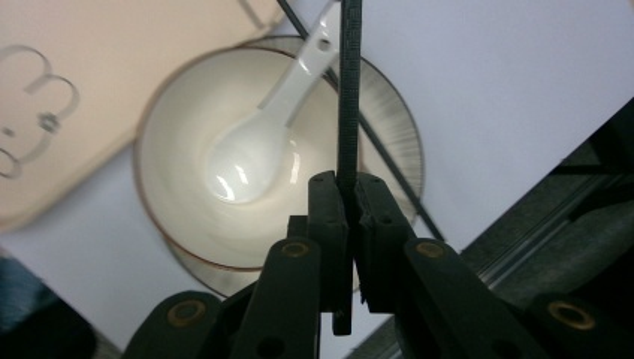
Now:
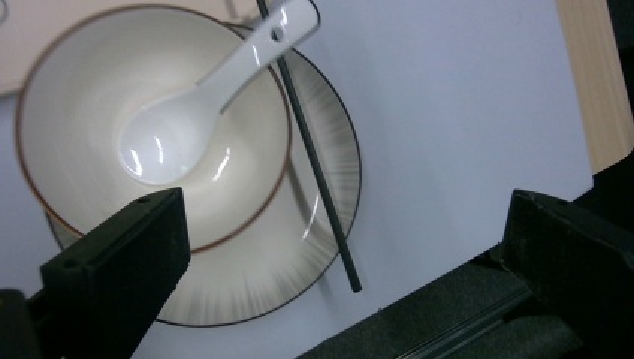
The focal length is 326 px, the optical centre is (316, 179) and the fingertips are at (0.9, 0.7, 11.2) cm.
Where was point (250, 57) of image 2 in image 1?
[303, 71]
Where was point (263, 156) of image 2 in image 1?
[329, 148]
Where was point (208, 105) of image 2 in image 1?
[274, 123]
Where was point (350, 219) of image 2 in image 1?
[419, 181]
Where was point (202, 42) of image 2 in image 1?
[255, 70]
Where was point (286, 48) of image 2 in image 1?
[335, 54]
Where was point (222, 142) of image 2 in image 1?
[289, 150]
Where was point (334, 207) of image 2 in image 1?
[401, 173]
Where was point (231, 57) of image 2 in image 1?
[286, 77]
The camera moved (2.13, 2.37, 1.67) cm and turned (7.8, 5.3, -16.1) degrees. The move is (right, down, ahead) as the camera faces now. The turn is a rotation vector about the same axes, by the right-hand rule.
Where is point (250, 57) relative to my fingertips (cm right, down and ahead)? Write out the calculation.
Match in image 1: (303, 71)
Lens distortion: small
With the camera's turn undone = (303, 71) rotated by (-7.8, -5.3, 16.1) degrees = (297, 114)
Parallax in y = 114 - 57 = 57 px
Pixels from centre = 114 - 179 = -65 px
Depth = (focal length × move down - pixels from centre × move ahead) / parallax = (326 × 2.37 - (-65) × 1.67) / 57 = (772.62 - (-108.55)) / 57 = 881.17 / 57 = 15.5 cm
Right of the camera = (x - centre x) × depth / focal length = (250 - 316) × 15.5 / 326 = -3.1 cm
Down from the camera = (y - centre y) × depth / focal length = (57 - 179) × 15.5 / 326 = -5.8 cm
Offset = (right, down, depth) - fingertips = (-3.1, -5.8, 15.5) - (0.9, 0.7, 11.2) = (-4.0, -6.5, 4.3) cm
If I closed now, would that point be between the fingertips? no
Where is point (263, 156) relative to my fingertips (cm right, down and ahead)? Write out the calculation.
Match in image 1: (329, 148)
Lens distortion: small
With the camera's turn undone = (329, 148) rotated by (-7.8, -5.3, 16.1) degrees = (301, 193)
Parallax in x = 301 - 263 = 38 px
Pixels from centre = 301 - 316 = -15 px
Depth = (focal length × move right - pixels from centre × move ahead) / parallax = (326 × 2.13 - (-15) × 1.67) / 38 = (694.38 - (-25.05)) / 38 = 719.43 / 38 = 18.9 cm
Right of the camera = (x - centre x) × depth / focal length = (263 - 316) × 18.9 / 326 = -3.1 cm
Down from the camera = (y - centre y) × depth / focal length = (156 - 179) × 18.9 / 326 = -1.3 cm
Offset = (right, down, depth) - fingertips = (-3.1, -1.3, 18.9) - (0.9, 0.7, 11.2) = (-4.0, -2.0, 7.7) cm
If I closed now, would that point be between the fingertips? no
